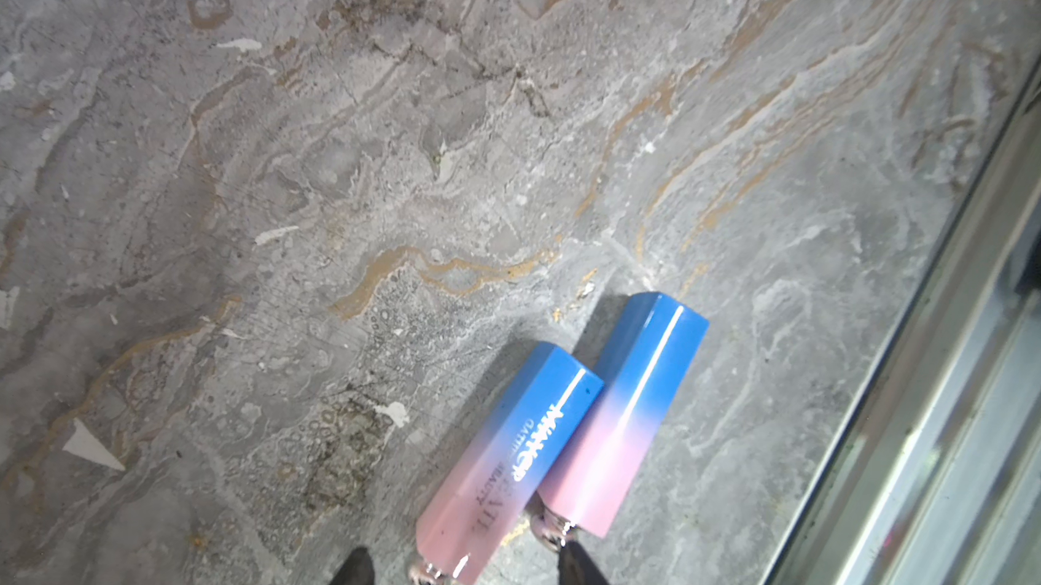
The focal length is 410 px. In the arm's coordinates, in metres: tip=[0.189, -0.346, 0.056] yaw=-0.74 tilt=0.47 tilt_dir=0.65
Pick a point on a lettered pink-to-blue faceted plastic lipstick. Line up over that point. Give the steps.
Lettered pink-to-blue faceted plastic lipstick: pixel (509, 461)
Spot straight below the gripper: (459, 515)
Error right in the image ≈ 0.014 m
Error up in the image ≈ 0.014 m
Image right, in the arm's axes = (cos(yaw), sin(yaw)) = (cos(-0.74), sin(-0.74)) = (0.738, -0.674)
Image up, in the arm's axes = (-sin(yaw), cos(yaw)) = (0.674, 0.738)
Move = error right × image right + error up × image up = 0.014 × (0.738, -0.674) + 0.014 × (0.674, 0.738) = (0.020, 0.001) m
Goal = tip + move = (0.189, -0.346) + (0.020, 0.001) = (0.209, -0.345) m
Distance to move = √(0.020² + 0.001²) = 0.02002 m
Lined up before the move (within 0.02 m)? 0.02002 ≥ 0.02, so no
